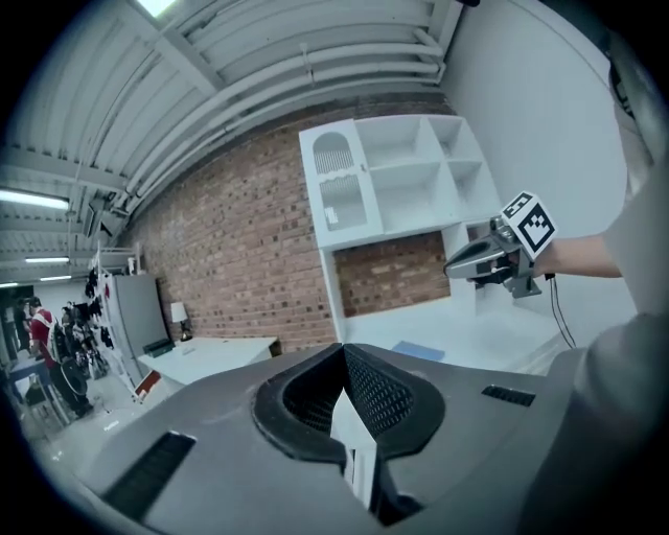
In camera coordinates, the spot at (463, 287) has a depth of 74.5 cm.
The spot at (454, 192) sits 66.0 cm from the camera.
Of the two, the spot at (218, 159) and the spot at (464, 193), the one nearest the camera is the spot at (464, 193).
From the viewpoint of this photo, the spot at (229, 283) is 115.1 cm away.
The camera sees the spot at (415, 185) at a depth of 91.8 cm.
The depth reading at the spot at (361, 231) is 70.4 cm.
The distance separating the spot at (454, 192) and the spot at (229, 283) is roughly 165.3 cm.
